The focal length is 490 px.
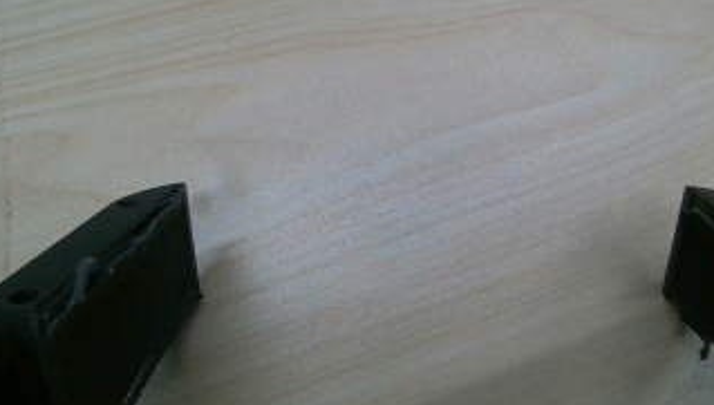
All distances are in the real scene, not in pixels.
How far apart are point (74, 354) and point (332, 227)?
5.3 centimetres

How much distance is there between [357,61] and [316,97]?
1.4 cm

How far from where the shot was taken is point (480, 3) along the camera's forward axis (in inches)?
4.96

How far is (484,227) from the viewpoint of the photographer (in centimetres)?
10.2

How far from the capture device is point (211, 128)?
0.115 meters

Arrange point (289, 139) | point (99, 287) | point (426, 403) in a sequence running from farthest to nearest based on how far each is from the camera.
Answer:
point (289, 139) > point (426, 403) > point (99, 287)

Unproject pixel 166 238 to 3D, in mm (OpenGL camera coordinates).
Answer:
(-30, -6, -80)

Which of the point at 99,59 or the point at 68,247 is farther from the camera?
the point at 99,59

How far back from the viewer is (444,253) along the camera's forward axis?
0.100 m

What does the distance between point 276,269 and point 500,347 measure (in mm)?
47

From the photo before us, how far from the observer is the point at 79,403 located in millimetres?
64

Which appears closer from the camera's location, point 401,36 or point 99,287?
point 99,287

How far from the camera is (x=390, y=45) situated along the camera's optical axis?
122mm

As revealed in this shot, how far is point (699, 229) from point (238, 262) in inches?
3.33

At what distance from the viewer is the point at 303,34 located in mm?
125

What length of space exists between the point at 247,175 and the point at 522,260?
0.062 meters

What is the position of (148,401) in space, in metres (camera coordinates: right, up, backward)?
(-0.038, -0.036, -0.093)

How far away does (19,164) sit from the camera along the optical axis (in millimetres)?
114

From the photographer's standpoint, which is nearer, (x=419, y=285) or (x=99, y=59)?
(x=419, y=285)

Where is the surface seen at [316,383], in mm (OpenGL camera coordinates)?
(-7, -34, -92)

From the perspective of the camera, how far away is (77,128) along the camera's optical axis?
0.384 feet

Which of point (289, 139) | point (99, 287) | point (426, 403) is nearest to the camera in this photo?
point (99, 287)
